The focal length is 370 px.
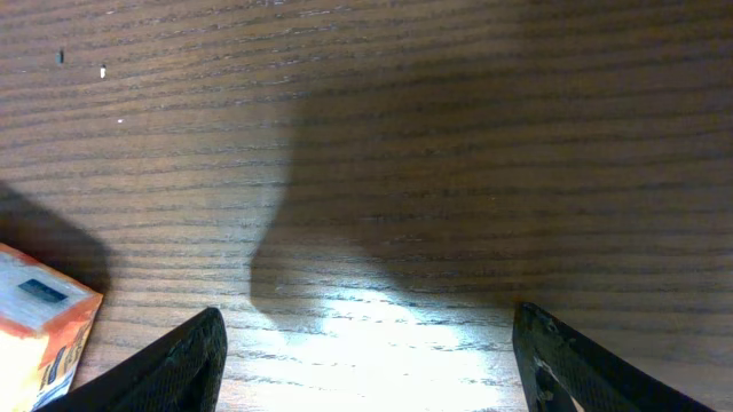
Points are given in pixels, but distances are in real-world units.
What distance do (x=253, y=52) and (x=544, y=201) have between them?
8.1 cm

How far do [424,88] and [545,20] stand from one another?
30mm

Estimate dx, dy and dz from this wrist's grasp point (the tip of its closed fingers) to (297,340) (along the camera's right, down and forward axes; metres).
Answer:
(-0.019, 0.005, 0.014)

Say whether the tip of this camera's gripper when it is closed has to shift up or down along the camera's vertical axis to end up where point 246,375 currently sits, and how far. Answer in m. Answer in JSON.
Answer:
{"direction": "down", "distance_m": 0.018}

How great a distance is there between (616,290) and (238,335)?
104mm

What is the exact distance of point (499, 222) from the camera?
0.302ft

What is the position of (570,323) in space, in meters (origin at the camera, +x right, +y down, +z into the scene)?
(0.053, 0.030, 0.094)

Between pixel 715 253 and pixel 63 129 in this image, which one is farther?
pixel 63 129

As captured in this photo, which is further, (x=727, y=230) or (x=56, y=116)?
(x=56, y=116)

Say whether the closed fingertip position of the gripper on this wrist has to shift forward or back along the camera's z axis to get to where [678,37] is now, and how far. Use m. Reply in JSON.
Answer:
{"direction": "back", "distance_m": 0.017}

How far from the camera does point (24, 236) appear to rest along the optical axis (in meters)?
0.117

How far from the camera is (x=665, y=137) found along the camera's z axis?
82 mm

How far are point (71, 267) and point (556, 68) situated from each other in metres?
0.148

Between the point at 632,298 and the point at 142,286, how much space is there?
136 mm

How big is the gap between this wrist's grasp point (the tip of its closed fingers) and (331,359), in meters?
0.019

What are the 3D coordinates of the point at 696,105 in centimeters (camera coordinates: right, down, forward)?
(7.3, -2.1, 8.0)

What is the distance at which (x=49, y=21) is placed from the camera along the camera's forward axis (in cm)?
10.0

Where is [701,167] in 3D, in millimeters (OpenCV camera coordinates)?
(76, -8, 82)

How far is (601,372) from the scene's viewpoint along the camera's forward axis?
0.061 m

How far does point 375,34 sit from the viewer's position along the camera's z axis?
88 mm

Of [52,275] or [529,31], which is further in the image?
[52,275]

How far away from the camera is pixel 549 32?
3.21 inches

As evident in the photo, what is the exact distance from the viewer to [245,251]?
10.5cm

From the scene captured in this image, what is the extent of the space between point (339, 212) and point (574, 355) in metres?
0.060

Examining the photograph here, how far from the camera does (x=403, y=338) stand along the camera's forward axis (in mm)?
103
